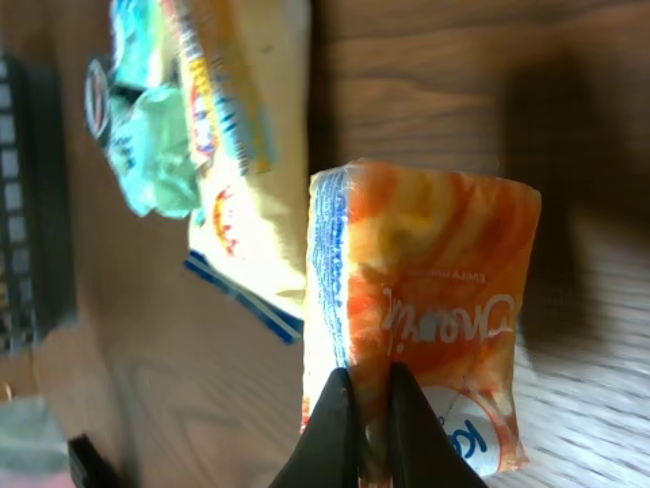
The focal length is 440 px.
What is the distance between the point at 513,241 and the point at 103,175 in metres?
0.42

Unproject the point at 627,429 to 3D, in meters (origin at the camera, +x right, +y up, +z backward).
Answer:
(0.083, -0.051, -0.114)

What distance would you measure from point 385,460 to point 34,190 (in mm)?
556

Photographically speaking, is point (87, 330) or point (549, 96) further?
point (87, 330)

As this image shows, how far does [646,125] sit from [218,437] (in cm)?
30.5

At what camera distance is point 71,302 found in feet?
1.87

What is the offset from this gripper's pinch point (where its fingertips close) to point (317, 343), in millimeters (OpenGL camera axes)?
(-9, 12, -6)

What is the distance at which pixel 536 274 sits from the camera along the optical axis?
128mm

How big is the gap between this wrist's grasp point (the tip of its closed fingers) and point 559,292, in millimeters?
71

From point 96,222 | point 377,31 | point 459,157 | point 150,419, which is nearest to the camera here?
point 459,157

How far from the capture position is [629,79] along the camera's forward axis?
105 millimetres

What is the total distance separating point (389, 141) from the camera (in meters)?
0.17

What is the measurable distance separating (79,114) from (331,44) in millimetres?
387

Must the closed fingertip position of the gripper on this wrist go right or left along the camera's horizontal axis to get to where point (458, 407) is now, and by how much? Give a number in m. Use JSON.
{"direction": "right", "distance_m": 0.024}

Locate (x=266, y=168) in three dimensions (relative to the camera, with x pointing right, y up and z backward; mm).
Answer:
(-22, 28, -169)

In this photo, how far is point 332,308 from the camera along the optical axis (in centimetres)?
9.3

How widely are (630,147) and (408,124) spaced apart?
0.07 metres

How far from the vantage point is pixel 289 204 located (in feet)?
0.57

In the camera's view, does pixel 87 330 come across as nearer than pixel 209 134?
No

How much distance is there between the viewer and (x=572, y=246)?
120 mm

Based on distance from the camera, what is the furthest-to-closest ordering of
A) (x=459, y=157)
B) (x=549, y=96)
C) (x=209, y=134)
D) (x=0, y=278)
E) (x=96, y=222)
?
(x=0, y=278) → (x=96, y=222) → (x=209, y=134) → (x=459, y=157) → (x=549, y=96)

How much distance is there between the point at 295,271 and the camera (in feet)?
0.59

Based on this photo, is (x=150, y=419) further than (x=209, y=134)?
Yes

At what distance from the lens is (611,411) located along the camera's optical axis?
11.6cm

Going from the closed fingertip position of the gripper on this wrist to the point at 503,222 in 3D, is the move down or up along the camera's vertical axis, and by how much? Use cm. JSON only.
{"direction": "up", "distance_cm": 3.9}

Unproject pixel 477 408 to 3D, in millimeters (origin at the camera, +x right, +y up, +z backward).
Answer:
(36, -39, -102)

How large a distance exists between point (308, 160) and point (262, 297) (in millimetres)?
64
